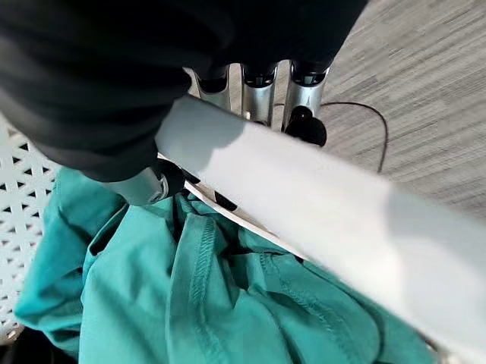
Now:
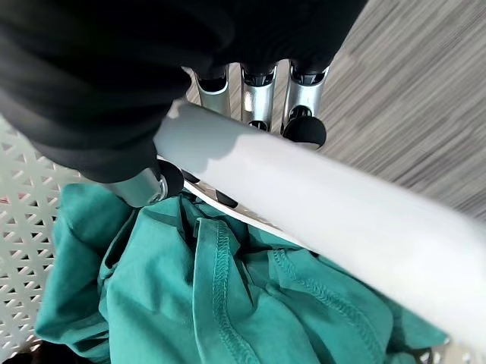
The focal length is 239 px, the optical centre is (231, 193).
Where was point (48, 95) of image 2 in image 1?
on the gripper
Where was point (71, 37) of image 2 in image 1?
on the gripper
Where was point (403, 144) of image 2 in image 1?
out of view
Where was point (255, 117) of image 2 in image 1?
moved
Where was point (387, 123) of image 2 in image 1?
out of view
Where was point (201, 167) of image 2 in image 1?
moved
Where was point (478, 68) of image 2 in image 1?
out of view
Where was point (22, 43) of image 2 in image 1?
on the gripper
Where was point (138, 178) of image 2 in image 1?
on the gripper
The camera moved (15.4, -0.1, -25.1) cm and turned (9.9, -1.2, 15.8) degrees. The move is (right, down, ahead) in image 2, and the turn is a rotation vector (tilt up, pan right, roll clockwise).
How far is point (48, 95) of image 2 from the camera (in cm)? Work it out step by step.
In image 1: it moves with the camera, so can't triangulate
Depth by eye ≈ 4.8 cm
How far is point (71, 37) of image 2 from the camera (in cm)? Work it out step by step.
In image 1: it moves with the camera, so can't triangulate
Depth by eye ≈ 4.5 cm
